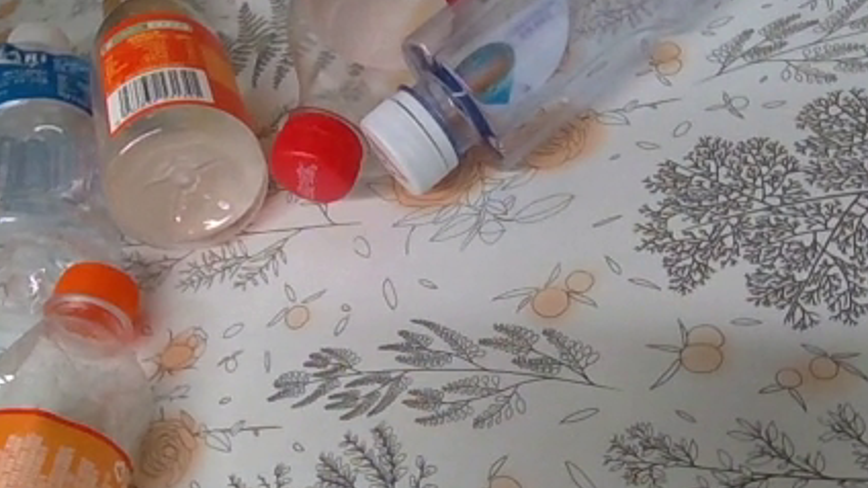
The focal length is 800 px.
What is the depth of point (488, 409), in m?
0.236
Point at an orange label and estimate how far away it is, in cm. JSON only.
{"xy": [37, 476], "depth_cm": 22.5}
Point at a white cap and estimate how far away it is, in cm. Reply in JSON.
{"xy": [410, 142], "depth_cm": 25.4}
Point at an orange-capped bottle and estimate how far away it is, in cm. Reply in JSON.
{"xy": [183, 163], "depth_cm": 27.4}
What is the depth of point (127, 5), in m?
0.342
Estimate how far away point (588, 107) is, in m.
0.272
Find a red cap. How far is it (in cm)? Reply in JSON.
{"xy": [320, 148], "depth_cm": 26.2}
